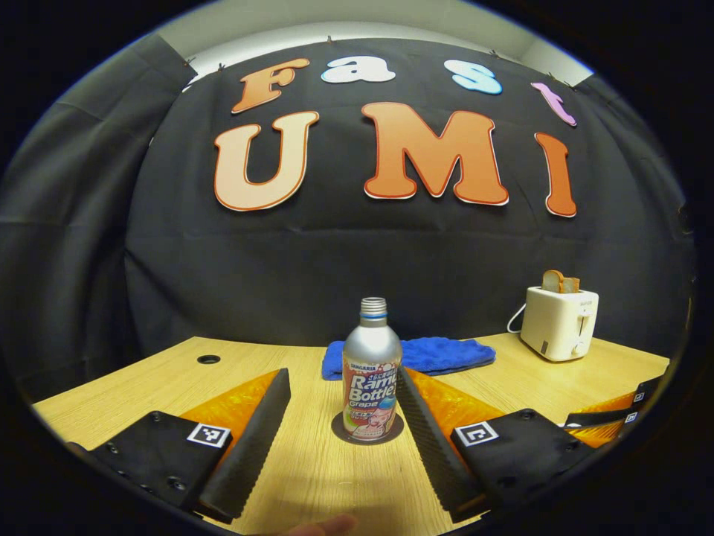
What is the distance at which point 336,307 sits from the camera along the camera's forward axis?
561 millimetres

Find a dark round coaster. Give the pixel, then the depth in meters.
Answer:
(338,432), 0.227 meters

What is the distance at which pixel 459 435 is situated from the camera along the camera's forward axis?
6.3 cm

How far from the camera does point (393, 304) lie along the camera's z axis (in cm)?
55.7

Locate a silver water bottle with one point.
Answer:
(372,372)

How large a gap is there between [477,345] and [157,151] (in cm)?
117.1

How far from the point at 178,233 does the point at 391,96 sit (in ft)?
2.501

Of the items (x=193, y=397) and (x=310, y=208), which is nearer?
(x=193, y=397)

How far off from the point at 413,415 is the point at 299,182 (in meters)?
0.558

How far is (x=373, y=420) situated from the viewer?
0.669 feet

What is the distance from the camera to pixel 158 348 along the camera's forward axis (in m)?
0.513

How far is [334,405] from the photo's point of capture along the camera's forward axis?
0.976ft

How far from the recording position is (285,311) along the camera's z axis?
55.6 centimetres

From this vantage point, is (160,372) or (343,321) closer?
(160,372)

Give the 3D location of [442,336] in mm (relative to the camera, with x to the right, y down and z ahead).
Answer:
(228, 202, 571)

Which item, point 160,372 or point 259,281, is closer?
point 160,372

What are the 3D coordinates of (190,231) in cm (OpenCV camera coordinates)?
(-44.6, -11.7, 52.0)

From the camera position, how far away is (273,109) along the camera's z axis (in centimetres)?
54.8

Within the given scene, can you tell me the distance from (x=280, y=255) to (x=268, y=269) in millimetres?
49
